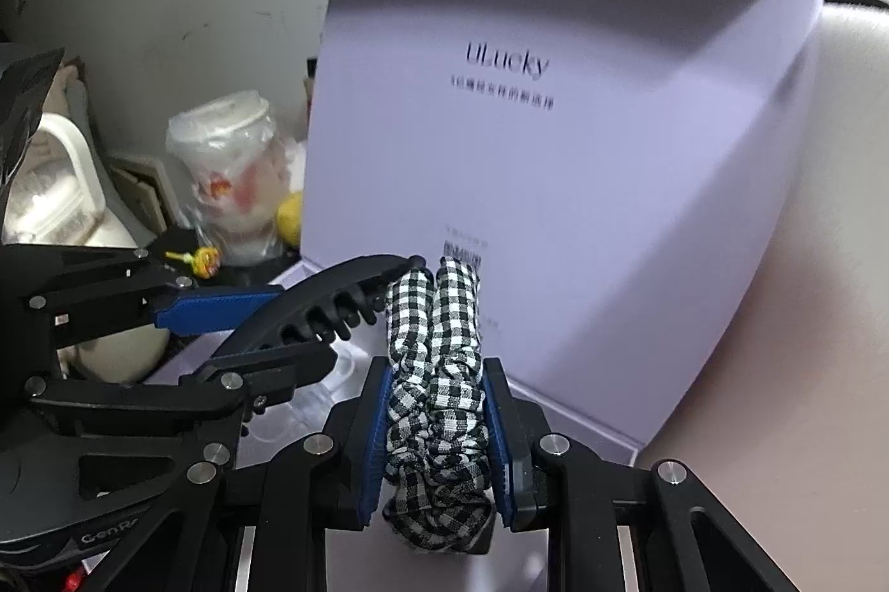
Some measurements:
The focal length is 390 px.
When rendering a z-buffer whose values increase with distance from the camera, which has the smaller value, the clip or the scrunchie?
the scrunchie

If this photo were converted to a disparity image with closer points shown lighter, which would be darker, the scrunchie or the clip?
the clip

